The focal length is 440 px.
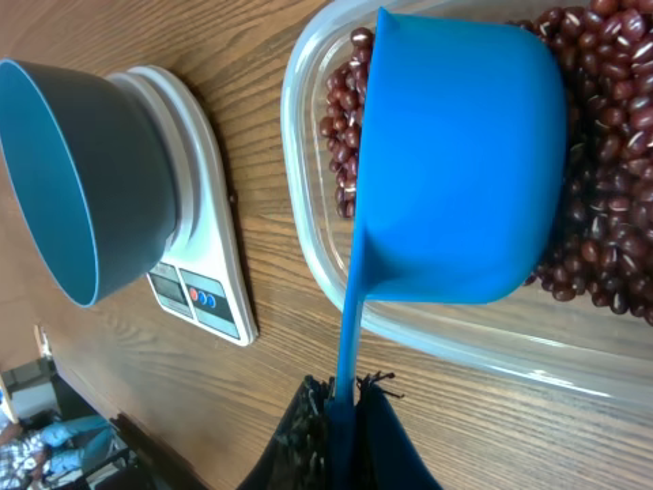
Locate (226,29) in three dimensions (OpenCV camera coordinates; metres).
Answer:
(-0.064, -0.139, 0.287)

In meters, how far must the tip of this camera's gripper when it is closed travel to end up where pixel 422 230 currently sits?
0.042

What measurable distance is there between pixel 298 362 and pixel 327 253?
0.609 feet

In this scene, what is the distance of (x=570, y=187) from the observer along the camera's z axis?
0.139m

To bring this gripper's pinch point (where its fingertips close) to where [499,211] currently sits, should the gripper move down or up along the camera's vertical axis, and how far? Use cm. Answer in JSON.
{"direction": "up", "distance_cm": 4.2}

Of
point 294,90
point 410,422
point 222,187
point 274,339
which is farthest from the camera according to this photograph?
point 274,339

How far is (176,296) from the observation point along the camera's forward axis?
41.6 centimetres

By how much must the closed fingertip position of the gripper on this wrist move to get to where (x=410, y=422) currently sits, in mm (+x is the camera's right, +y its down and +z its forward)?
(47, 76, 176)

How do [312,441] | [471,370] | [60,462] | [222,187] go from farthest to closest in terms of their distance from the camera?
[60,462] > [222,187] > [471,370] > [312,441]

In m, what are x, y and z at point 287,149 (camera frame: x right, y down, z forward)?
(-0.014, -0.036, 0.167)

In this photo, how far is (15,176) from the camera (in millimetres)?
360

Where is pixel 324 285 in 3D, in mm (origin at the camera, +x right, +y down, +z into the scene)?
(0, 16, 174)

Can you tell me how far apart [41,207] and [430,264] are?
0.372 meters

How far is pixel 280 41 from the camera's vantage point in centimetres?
25.6

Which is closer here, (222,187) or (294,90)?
(294,90)

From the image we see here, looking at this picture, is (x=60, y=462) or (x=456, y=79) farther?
(x=60, y=462)

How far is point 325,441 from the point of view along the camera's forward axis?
6.7cm

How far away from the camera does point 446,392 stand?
0.243 m

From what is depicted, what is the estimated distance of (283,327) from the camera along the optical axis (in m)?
0.338

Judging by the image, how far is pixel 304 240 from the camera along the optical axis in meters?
0.175

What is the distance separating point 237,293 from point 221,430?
0.217 meters

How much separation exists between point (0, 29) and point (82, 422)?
3.735 metres

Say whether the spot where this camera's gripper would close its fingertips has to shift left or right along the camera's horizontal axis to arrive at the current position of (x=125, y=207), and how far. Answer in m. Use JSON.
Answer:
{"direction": "left", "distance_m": 0.124}

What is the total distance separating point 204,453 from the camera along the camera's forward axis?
53.7 cm

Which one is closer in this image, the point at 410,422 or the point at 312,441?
the point at 312,441

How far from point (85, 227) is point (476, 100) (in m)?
0.369

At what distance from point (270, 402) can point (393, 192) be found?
0.330 m
